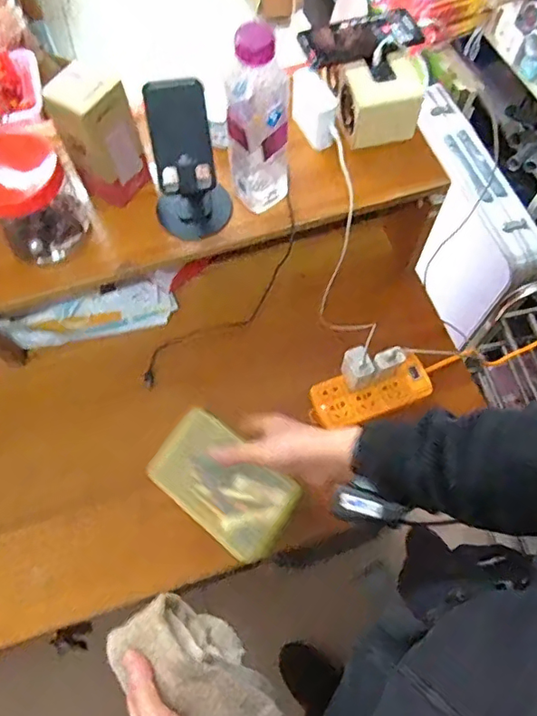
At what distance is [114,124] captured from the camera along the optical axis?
0.61 metres

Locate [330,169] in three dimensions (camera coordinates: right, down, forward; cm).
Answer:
(8.5, -26.1, 73.8)

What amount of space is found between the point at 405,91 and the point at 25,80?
1331 mm

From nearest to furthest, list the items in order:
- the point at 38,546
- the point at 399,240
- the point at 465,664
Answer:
the point at 465,664 → the point at 38,546 → the point at 399,240

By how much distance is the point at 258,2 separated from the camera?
7.981ft

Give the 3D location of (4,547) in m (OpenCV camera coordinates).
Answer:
(-0.352, 0.252, 0.709)

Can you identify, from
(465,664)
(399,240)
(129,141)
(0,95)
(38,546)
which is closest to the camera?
(465,664)

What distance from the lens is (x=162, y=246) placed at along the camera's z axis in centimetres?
66.3

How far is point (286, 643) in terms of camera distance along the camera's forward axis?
1.37 meters

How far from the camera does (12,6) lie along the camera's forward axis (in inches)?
58.91

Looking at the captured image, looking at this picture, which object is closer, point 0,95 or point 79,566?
point 79,566

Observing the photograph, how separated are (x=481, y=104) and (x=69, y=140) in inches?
46.00

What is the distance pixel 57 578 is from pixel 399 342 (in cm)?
59.4

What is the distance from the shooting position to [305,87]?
723mm

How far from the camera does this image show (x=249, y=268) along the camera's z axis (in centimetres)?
85.1

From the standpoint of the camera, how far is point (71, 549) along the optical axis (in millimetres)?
699

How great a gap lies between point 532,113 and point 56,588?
1361 mm

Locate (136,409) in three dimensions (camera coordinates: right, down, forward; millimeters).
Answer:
(-192, 74, 774)

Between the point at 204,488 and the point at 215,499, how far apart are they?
21 millimetres

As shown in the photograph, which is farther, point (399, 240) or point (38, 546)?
point (399, 240)

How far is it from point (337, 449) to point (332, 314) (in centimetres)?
31.0

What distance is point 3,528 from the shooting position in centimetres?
72.0

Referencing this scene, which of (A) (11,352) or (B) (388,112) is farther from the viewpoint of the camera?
(A) (11,352)
